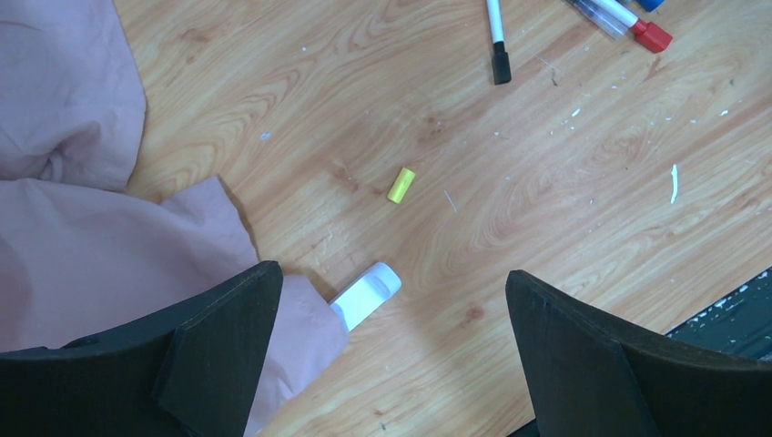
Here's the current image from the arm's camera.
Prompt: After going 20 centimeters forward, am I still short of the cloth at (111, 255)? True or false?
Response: False.

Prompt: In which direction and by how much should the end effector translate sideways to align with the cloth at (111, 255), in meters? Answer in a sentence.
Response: The side-to-side move that centers the gripper on the cloth at (111, 255) is 0.243 meters left.

